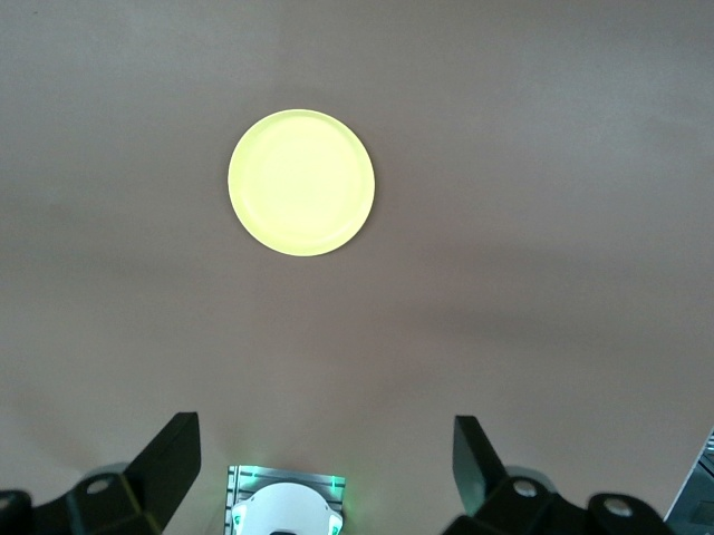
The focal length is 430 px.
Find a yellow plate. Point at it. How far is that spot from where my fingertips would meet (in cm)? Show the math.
Where the fingertips would meet: at (331, 426), depth ≈ 16.4 cm
Yellow plate: at (301, 175), depth ≈ 55.9 cm
Forward = object depth − fingertip depth = 55.9 − 16.4 = 39.5 cm
Right of the fingertips ≈ -6.4 cm
Down from the fingertips ≈ -18.1 cm
Straight-line distance = √(forward² + right² + down²) = √(39.5² + (-6.4)² + (-18.1)²) = 43.9 cm
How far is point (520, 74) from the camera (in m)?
0.526
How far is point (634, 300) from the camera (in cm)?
62.3
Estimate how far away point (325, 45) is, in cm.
51.3
